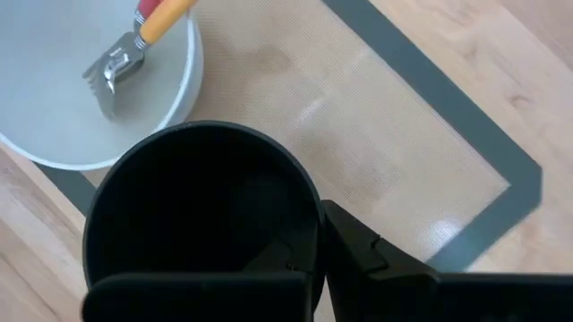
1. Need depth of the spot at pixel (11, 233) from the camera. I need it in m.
It's about 0.26 m away.
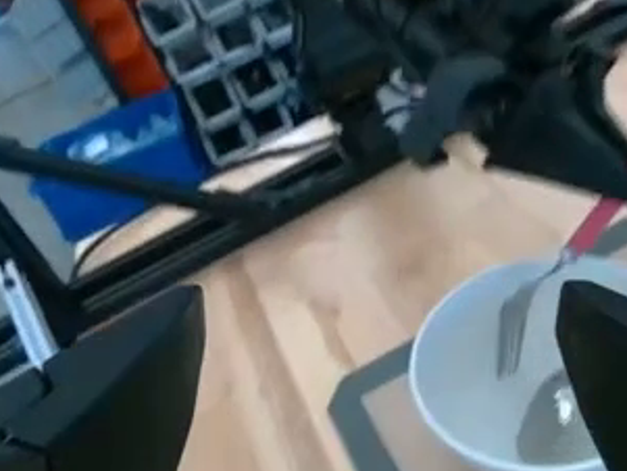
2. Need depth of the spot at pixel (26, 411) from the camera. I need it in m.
It's about 0.07 m away.
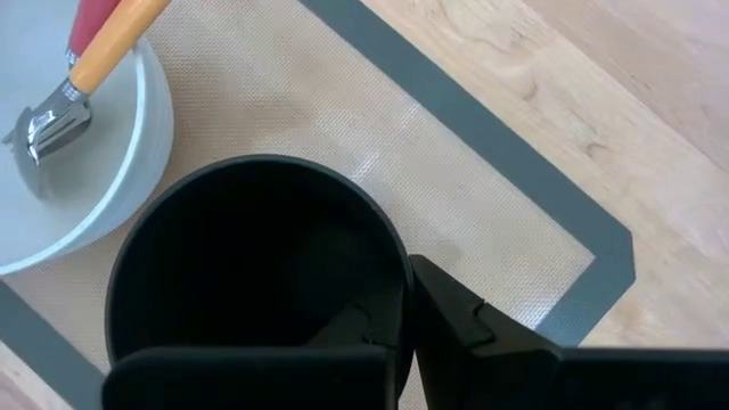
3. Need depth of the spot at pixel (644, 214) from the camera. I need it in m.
It's about 0.22 m away.
